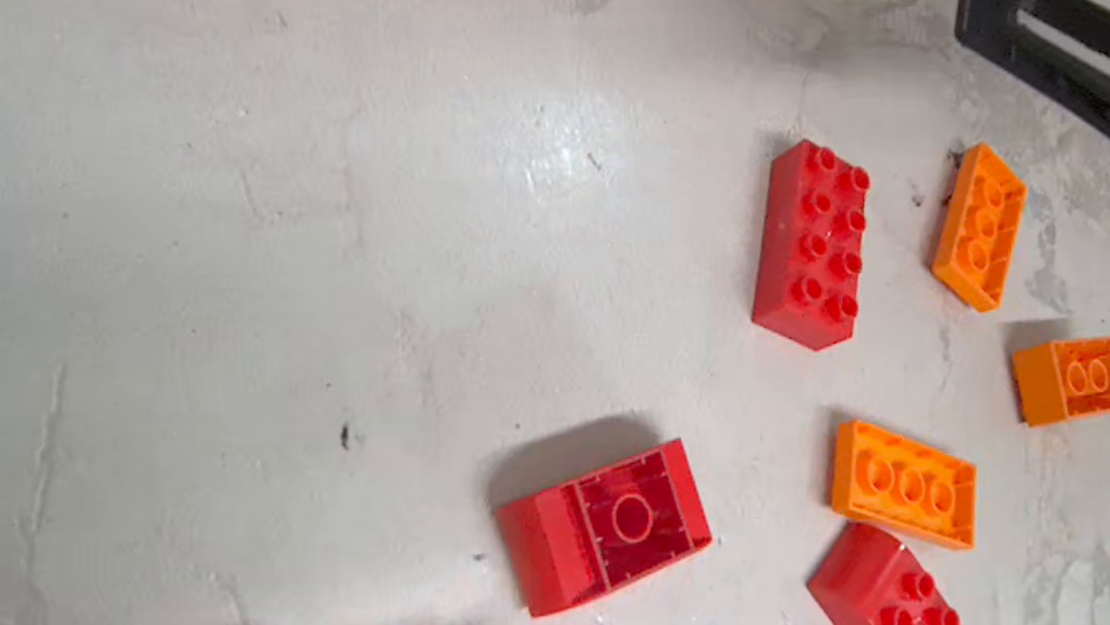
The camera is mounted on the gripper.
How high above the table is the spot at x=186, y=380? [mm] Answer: around 0 mm
